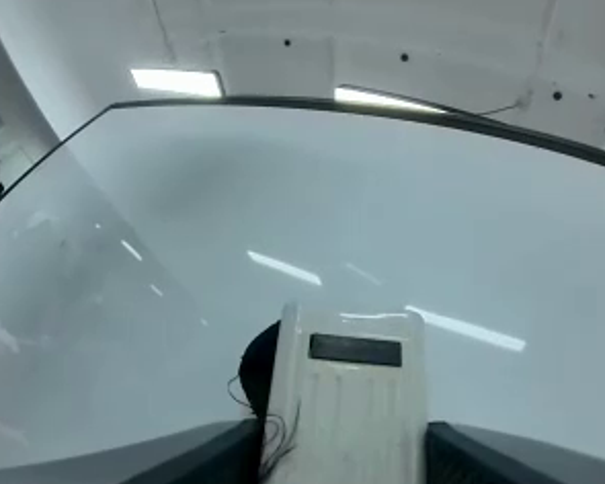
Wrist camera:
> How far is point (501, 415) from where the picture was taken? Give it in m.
0.099
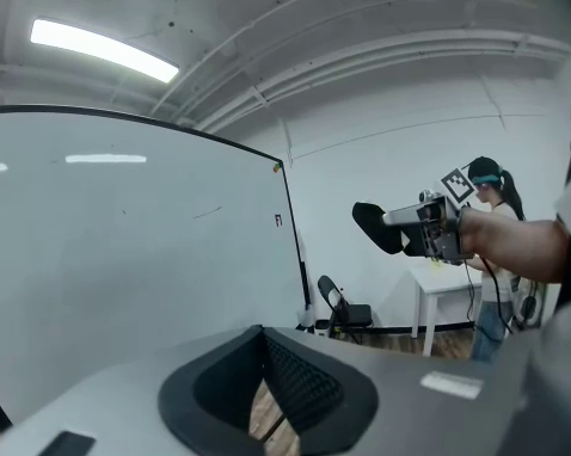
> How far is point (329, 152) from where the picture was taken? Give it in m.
2.022
